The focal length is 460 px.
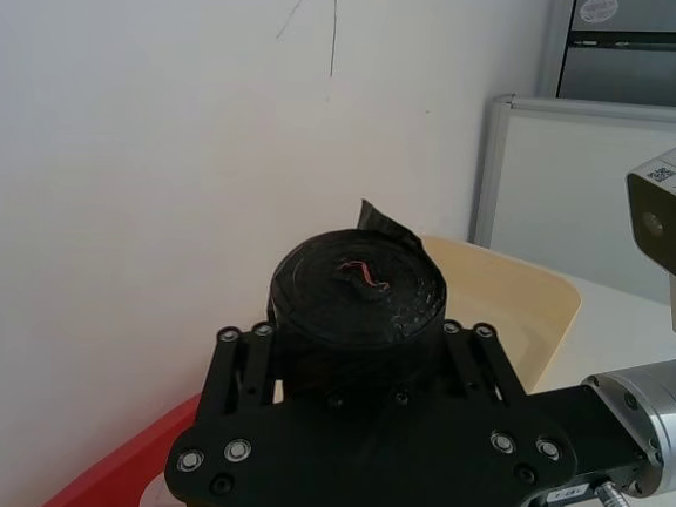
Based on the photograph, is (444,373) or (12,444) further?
(12,444)

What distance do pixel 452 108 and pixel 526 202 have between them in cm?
31.2

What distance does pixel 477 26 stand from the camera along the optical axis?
0.77 meters

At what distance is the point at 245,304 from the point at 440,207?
477mm

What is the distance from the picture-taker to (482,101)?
0.88 metres

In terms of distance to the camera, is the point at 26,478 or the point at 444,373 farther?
the point at 26,478

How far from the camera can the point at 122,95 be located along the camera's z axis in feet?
1.06

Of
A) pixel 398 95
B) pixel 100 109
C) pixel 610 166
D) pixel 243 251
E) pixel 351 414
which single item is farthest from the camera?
pixel 610 166

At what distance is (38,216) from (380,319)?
0.27 meters

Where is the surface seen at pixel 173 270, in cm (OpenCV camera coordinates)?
(-14.0, 1.5, 39.7)

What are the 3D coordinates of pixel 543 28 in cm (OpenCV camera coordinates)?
(50.6, -55.2, 111.1)

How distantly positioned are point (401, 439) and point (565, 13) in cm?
134.7

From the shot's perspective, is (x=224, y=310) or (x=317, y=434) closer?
(x=317, y=434)

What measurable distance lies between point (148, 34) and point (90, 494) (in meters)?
0.33

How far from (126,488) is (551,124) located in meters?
0.90

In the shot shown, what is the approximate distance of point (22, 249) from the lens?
300 mm

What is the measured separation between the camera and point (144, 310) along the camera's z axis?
1.262 feet

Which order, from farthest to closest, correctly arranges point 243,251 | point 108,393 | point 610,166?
point 610,166
point 243,251
point 108,393

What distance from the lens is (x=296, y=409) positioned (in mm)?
127

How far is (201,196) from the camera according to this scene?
40.1 cm

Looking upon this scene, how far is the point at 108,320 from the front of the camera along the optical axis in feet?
1.19

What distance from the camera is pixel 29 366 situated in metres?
0.32

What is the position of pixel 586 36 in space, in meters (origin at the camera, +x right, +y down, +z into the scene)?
(0.661, -0.576, 1.198)
